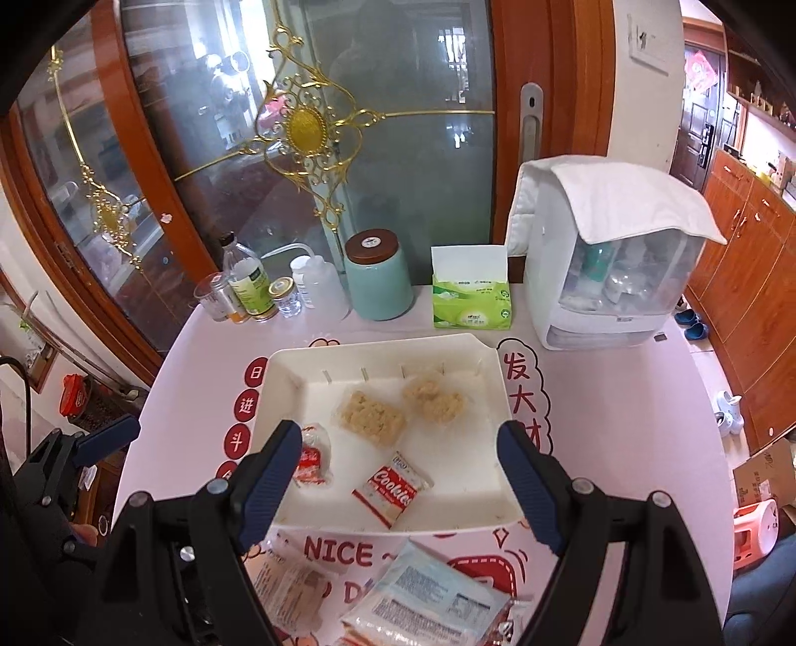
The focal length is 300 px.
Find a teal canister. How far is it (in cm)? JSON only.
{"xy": [379, 285], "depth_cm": 47.4}
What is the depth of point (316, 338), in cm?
53.0
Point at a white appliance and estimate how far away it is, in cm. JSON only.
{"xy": [603, 294], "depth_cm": 35.5}
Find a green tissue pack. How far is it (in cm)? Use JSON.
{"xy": [471, 297], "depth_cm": 45.9}
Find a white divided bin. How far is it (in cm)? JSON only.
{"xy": [308, 382], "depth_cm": 46.2}
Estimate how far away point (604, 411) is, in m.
0.374
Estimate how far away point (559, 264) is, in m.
0.331
